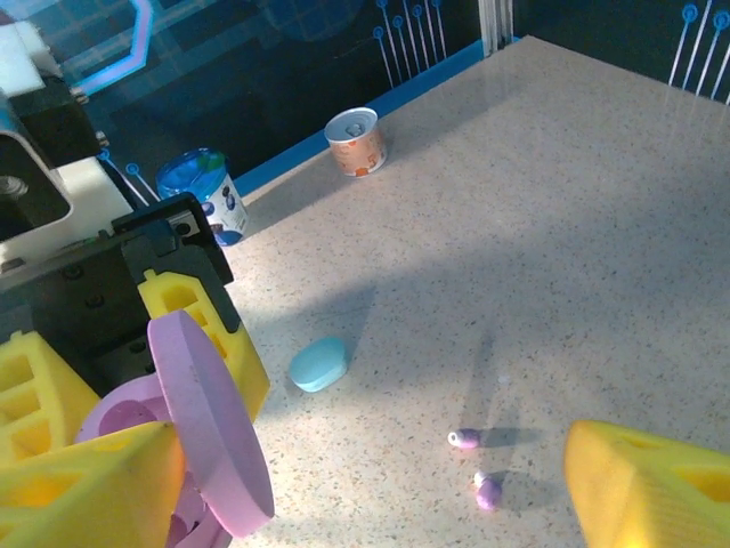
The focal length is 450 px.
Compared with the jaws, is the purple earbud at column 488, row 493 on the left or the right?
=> right
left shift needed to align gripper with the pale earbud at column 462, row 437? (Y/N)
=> N
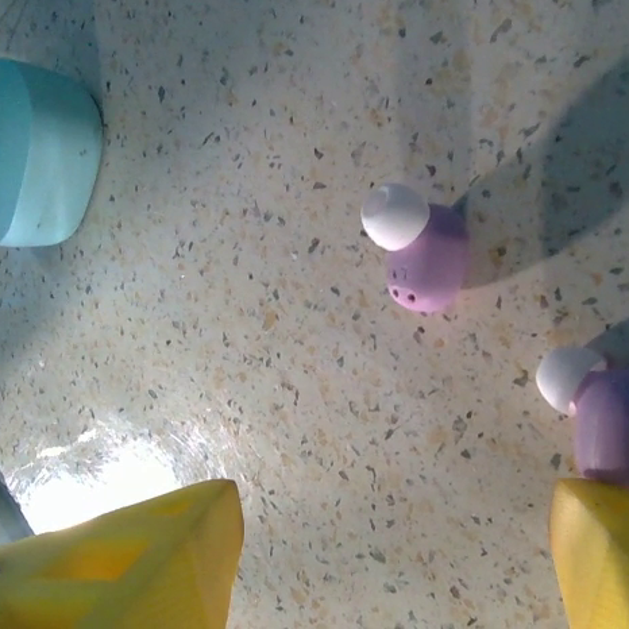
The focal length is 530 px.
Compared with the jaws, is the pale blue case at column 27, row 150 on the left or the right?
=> left
